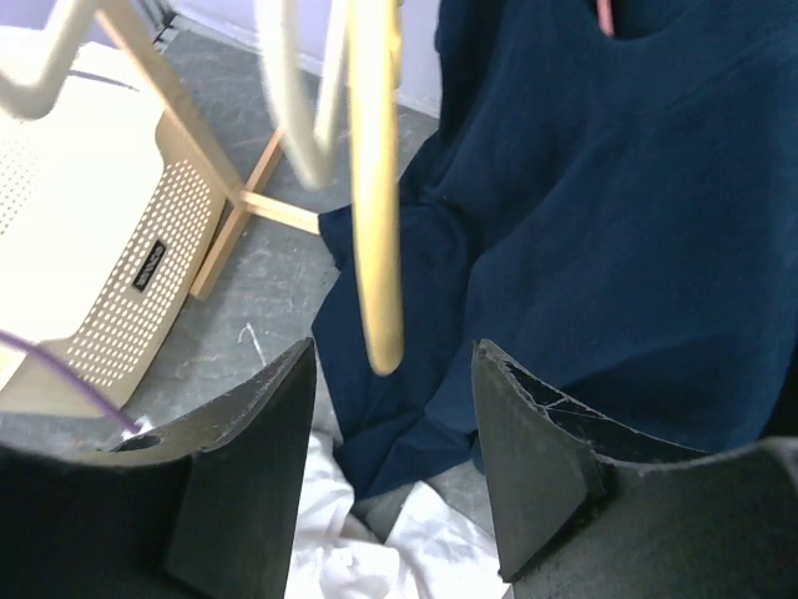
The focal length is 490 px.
Which direction and how far sideways to align the fingertips with the navy shirt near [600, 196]? Roughly is fine.

Close to 77 mm right.

Please estimate how far the navy shirt lies ahead of the gripper tips along its pointing axis. Roughly is fine.

Still 62 mm.

